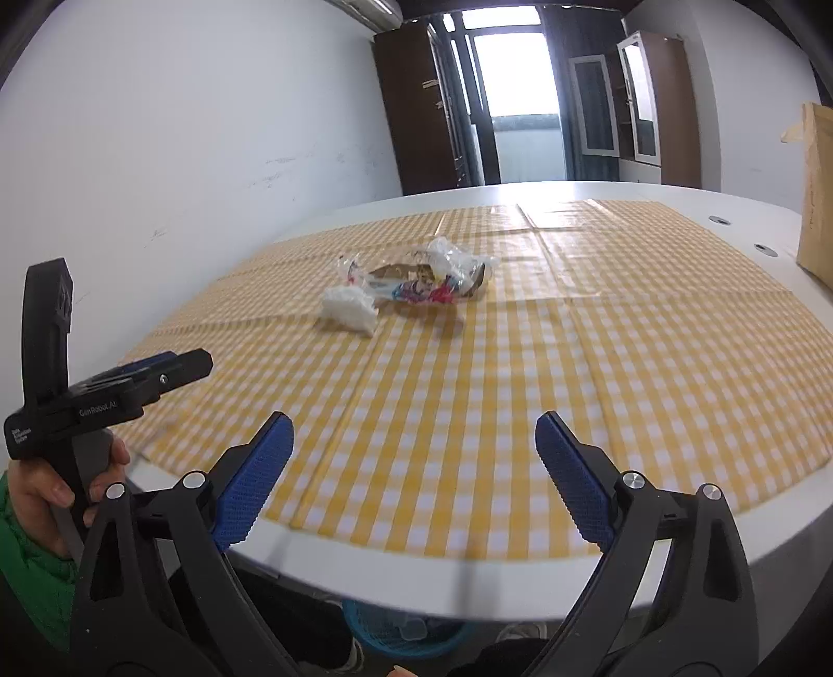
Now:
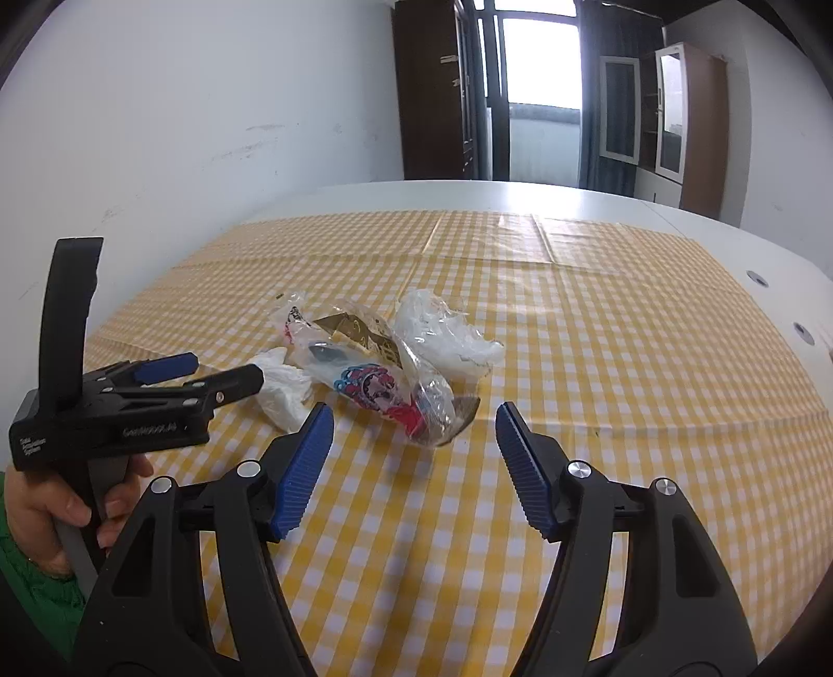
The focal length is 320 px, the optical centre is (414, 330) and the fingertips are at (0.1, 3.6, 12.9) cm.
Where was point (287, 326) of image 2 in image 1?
[350, 274]
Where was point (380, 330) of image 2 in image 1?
[418, 260]
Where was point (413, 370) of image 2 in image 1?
[443, 271]
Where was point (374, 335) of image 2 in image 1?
[413, 267]
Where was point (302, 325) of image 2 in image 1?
[361, 271]
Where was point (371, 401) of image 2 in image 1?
[419, 295]
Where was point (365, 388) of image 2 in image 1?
[414, 288]
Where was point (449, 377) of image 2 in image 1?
[465, 270]
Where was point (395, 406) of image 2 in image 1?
[435, 289]
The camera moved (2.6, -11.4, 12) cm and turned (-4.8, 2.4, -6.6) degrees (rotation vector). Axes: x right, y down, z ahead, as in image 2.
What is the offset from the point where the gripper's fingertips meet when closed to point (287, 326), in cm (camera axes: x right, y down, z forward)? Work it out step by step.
Match in image 1: (350, 274)
Lens distortion: small
With the camera's turn undone = (350, 274) rotated by (4.8, -2.4, 6.6) degrees = (343, 237)
Shift in y = 237 - 326 = -89 px
Pixels from centre = 237 - 330 = -93 px
Depth = (focal length * move down - pixels from centre * move ahead) / shift = (320 * (-11.4) - (-93) * 12) / (-89) = (-3648 - (-1116)) / (-89) = -2532 / (-89) = 28.4 cm
Right of the camera ~ -11.9 cm
Down from the camera ~ -0.4 cm
From the fingertips = (right, down, depth) - fingertips = (-11.9, -0.4, 28.4) - (0.1, 3.6, 12.9) = (-12.0, -4.0, 15.5) cm
Would the fingertips close on that exact spot? no
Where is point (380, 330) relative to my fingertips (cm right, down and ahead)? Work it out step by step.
Match in image 1: (418, 260)
Lens distortion: small
With the camera's turn undone = (418, 260) rotated by (4.8, -2.4, 6.6) degrees = (414, 232)
Shift in y = 232 - 330 = -98 px
Pixels from centre = 232 - 330 = -98 px
Depth = (focal length * move down - pixels from centre * move ahead) / shift = (320 * (-11.4) - (-98) * 12) / (-98) = (-3648 - (-1176)) / (-98) = -2472 / (-98) = 25.2 cm
Right of the camera = (x - centre x) * depth / focal length = (380 - 414) * 25.2 / 320 = -2.7 cm
Down from the camera = (y - centre y) * depth / focal length = (330 - 330) * 25.2 / 320 = 0.0 cm
From the fingertips = (right, down, depth) - fingertips = (-2.7, 0.0, 25.2) - (0.1, 3.6, 12.9) = (-2.8, -3.6, 12.3) cm
Would the fingertips close on that exact spot? no
